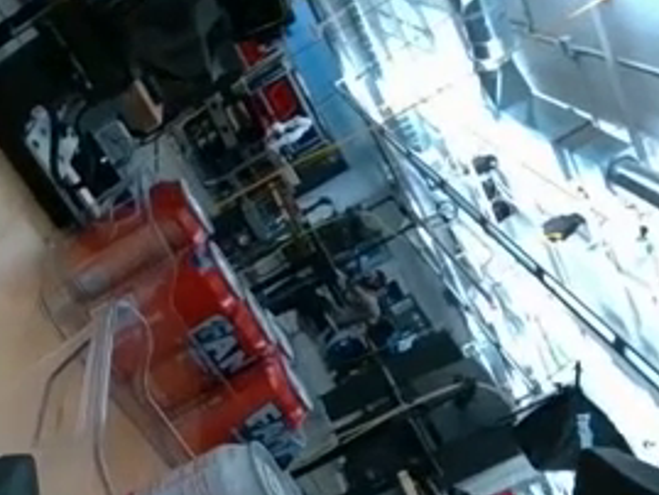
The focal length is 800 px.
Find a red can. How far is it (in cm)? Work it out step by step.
Pixel: (160, 226)
Endpoints: (69, 284), (195, 203)
Span in the image = √((195 − 69)² + (284 − 203)²) = 150 px
Physical span ≈ 11.8 cm
Depth = focal length × physical span / span in the image = 800 × 11.8 / 150 = 62.9 cm
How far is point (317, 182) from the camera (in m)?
4.380
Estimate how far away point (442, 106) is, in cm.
448.8
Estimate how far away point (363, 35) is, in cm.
437.1
